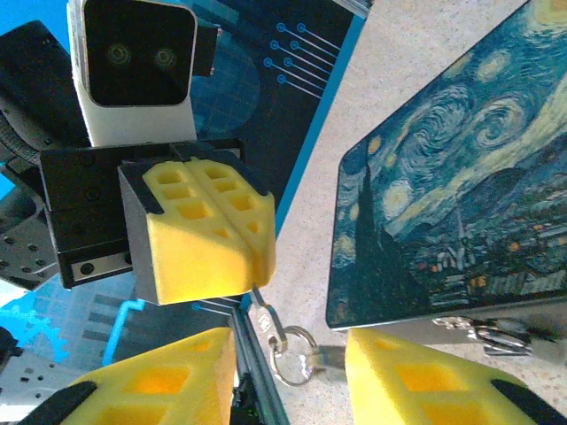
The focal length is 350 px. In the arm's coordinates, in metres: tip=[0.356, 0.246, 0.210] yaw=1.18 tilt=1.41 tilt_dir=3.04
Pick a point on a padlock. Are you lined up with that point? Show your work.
Padlock: pixel (484, 335)
Going straight down, the gripper lands at: (551, 407)
Error right in the picture ~ -0.031 m
Error up in the picture ~ 0.049 m
Picture right, in the arm's axes = (cos(yaw), sin(yaw)) = (cos(1.18), sin(1.18)) = (0.381, 0.925)
Picture up, in the arm's axes = (-sin(yaw), cos(yaw)) = (-0.925, 0.381)
Move = error right * picture right + error up * picture up = -0.031 * (0.381, 0.925) + 0.049 * (-0.925, 0.381) = (-0.057, -0.010) m
Goal = tip + move = (0.356, 0.246) + (-0.057, -0.010) = (0.299, 0.236) m
Distance to move = sqrt((-0.057)**2 + (-0.010)**2) = 0.058 m
Lined up (within 0.02 m)? 0.058 >= 0.02, so no
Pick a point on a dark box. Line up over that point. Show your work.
Dark box: pixel (461, 204)
Going straight down, the gripper lands at: (551, 407)
Error right in the picture ~ 0.008 m, ignoring height (the point only appears left of the landing spot because of the viewpoint)
Error up in the picture ~ 0.105 m
Picture right, in the arm's axes = (cos(yaw), sin(yaw)) = (cos(1.18), sin(1.18)) = (0.381, 0.925)
Picture up, in the arm's axes = (-sin(yaw), cos(yaw)) = (-0.925, 0.381)
Move = error right * picture right + error up * picture up = 0.008 * (0.381, 0.925) + 0.105 * (-0.925, 0.381) = (-0.094, 0.047) m
Goal = tip + move = (0.356, 0.246) + (-0.094, 0.047) = (0.262, 0.293) m
Distance to move = sqrt((-0.094)**2 + 0.047**2) = 0.105 m
Lined up before the move (within 0.02 m)? 0.105 >= 0.02, so no
